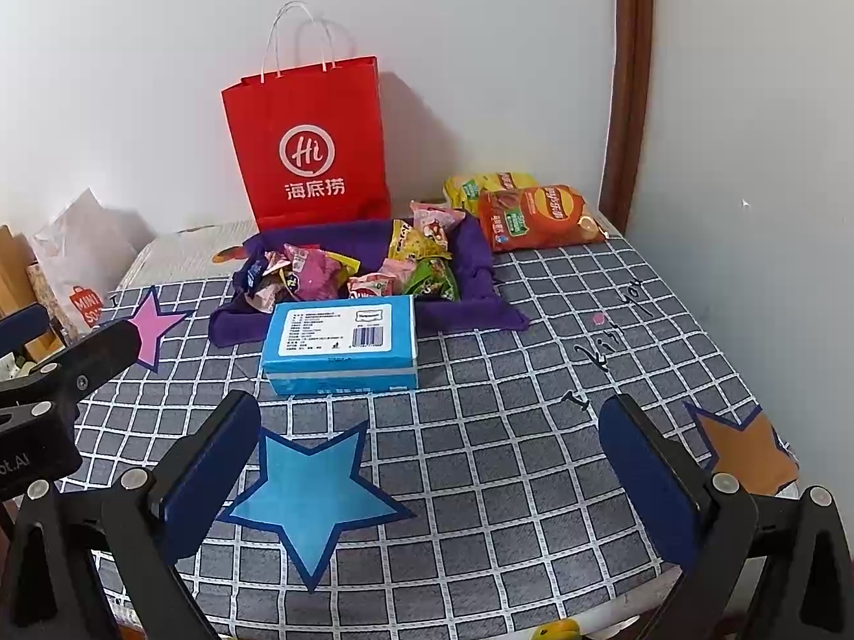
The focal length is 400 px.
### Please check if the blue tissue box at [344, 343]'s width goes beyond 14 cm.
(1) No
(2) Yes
(1)

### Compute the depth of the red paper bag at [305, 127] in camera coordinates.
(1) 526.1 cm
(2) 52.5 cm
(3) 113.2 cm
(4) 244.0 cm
(2)

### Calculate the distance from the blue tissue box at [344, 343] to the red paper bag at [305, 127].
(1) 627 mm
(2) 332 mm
(2)

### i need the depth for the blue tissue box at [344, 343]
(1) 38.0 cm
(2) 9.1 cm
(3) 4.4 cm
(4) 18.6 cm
(1)

